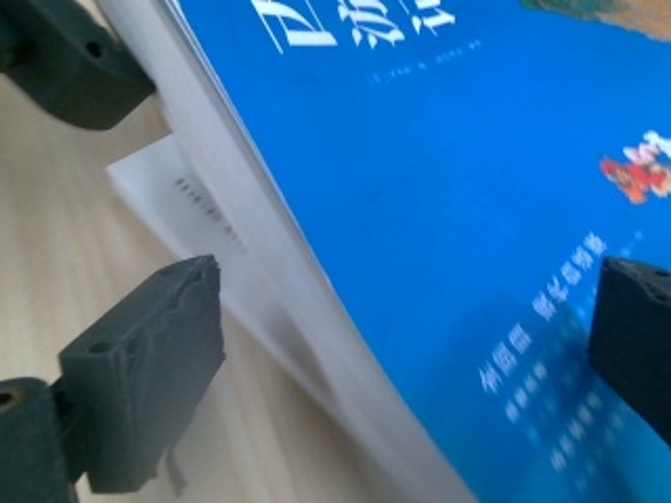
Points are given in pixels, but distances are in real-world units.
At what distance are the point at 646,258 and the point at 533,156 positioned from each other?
3.5cm

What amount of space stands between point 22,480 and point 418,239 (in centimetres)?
6.8

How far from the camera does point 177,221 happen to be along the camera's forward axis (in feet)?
0.50

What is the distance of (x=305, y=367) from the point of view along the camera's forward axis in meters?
0.13

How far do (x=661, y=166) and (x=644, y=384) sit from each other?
8.2 cm

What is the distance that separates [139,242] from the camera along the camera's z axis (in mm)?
148

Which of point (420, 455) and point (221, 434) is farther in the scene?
point (221, 434)

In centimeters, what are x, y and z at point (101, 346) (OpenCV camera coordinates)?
(-3.2, 1.3, 6.4)

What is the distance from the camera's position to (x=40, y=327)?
13.1 cm

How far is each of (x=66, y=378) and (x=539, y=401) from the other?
0.243 ft

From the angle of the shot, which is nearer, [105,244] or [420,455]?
[420,455]

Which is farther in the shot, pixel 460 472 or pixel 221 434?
pixel 221 434

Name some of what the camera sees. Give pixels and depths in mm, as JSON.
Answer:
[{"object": "cover", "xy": [508, 242], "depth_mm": 94}]

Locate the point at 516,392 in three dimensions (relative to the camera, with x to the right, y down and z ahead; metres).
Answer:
(0.032, 0.025, 0.078)

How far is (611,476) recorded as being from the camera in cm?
7.3

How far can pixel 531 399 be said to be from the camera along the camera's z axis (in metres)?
0.08

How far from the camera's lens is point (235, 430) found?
0.12m

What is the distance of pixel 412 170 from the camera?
96mm
